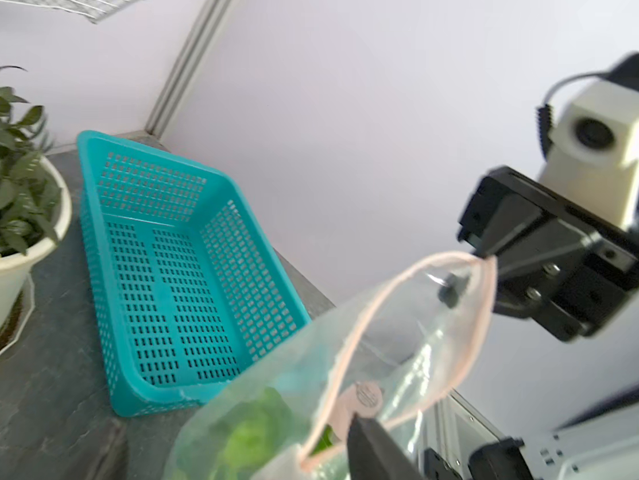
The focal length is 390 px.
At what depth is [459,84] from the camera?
27.96 inches

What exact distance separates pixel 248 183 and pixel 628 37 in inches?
24.67

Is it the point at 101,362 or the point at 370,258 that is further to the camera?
the point at 370,258

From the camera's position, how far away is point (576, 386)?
0.82m

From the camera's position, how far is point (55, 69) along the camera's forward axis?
1.522 feet

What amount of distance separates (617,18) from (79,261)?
2.675ft

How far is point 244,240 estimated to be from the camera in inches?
22.53

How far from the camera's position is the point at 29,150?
0.794ft

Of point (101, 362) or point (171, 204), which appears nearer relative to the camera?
point (101, 362)

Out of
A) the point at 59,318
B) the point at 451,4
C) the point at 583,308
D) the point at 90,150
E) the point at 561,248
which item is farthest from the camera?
the point at 451,4

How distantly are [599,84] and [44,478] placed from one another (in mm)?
435

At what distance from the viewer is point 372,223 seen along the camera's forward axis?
2.618 feet

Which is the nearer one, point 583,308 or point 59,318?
point 583,308

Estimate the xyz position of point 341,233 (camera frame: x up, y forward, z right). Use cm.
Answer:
(1.4, 81.3, 3.6)

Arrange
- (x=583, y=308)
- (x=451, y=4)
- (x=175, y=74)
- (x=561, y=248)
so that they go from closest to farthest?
(x=561, y=248), (x=583, y=308), (x=451, y=4), (x=175, y=74)

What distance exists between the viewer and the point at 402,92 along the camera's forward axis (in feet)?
2.38

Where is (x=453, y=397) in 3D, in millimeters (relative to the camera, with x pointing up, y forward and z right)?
(-294, 873, 255)

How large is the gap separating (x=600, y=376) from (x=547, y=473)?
0.39 m

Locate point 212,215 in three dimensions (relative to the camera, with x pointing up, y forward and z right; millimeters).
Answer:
(37, 615, -177)

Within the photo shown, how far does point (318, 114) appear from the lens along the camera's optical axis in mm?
755

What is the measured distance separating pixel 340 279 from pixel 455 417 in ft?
1.03

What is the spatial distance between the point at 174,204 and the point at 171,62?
1.056 ft

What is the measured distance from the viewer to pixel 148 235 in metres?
0.55
